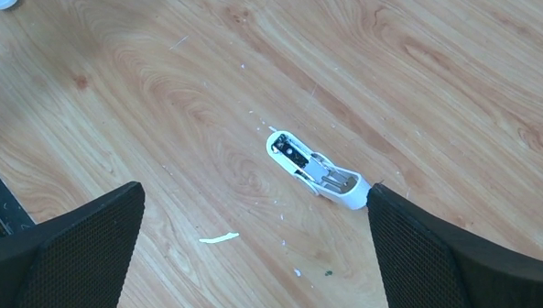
Compute the depth of the point at 46,212 in camera coordinates.
(1) 653 mm
(2) 356 mm
(3) 1197 mm
(4) 2195 mm
=> (2) 356 mm
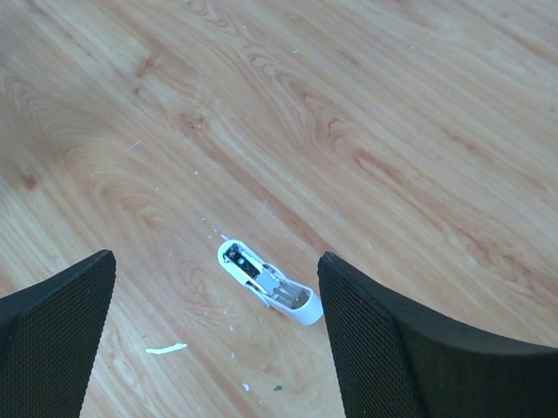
Compute the depth of the point at 377,24 in camera coordinates.
(1) 457 mm
(2) 809 mm
(3) 1433 mm
(4) 2536 mm
=> (1) 457 mm
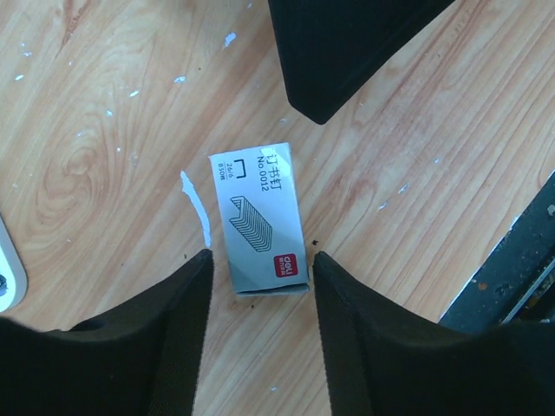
Compute the depth of the point at 2,30 in camera coordinates.
(1) 1087 mm
(2) 304 mm
(3) 575 mm
(4) 161 mm
=> (4) 161 mm
